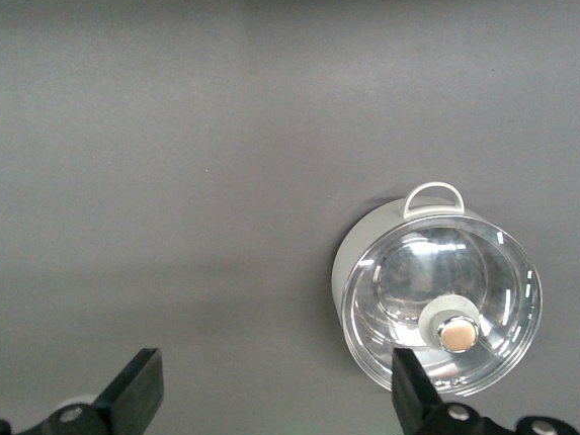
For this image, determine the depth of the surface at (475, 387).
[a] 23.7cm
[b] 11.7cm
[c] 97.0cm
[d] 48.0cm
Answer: d
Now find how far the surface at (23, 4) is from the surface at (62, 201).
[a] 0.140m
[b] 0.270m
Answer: b
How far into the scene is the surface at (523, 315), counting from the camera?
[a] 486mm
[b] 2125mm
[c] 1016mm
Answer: a
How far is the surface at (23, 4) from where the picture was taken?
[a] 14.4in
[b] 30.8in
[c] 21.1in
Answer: c
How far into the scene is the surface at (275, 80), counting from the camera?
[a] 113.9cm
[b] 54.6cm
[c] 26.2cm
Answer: b
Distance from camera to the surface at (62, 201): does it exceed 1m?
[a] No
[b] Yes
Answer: a
